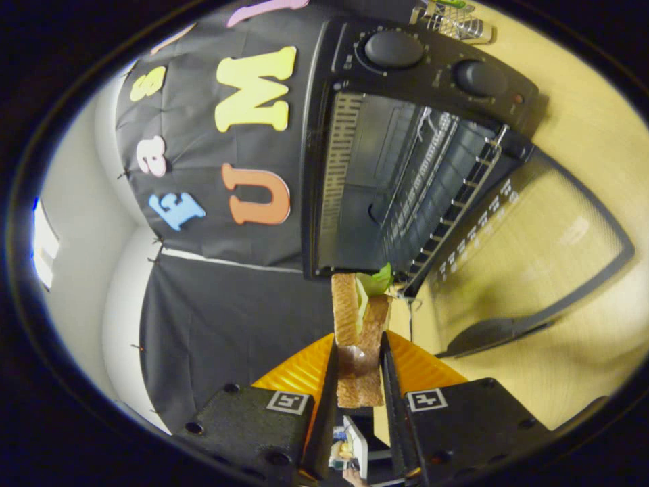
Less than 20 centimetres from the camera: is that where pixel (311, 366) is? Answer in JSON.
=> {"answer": true}
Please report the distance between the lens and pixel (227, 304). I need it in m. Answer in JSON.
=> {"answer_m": 1.027}
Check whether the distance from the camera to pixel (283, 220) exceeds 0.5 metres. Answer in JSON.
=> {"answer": true}
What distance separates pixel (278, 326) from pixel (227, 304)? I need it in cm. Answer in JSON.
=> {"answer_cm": 31.0}
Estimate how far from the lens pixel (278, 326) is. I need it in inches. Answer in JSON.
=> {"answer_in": 37.3}
